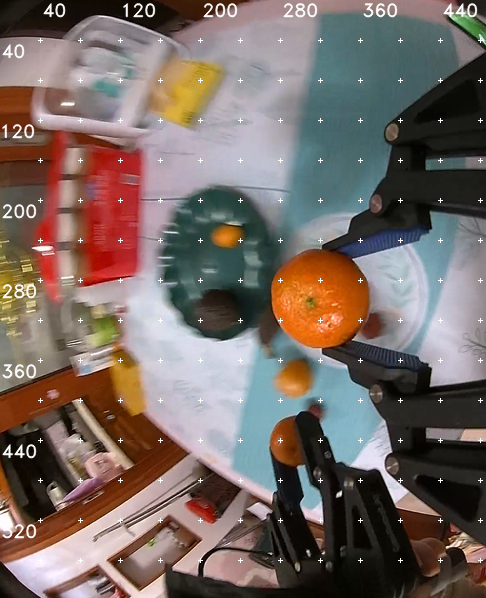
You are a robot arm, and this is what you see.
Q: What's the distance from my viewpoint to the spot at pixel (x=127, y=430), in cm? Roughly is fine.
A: The camera is 133 centimetres from the spot at pixel (x=127, y=430).
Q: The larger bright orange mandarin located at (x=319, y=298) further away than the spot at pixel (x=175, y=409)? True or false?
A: false
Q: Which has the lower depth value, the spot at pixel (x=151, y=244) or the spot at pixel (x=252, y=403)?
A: It's the spot at pixel (x=252, y=403).
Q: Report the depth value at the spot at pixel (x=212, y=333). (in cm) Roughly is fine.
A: The spot at pixel (x=212, y=333) sits about 41 centimetres away.
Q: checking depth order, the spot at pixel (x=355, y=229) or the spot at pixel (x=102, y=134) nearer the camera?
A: The spot at pixel (x=355, y=229) is the nearer one.
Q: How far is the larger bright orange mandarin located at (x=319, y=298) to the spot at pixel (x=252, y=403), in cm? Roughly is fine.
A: Best guess: 38 centimetres.
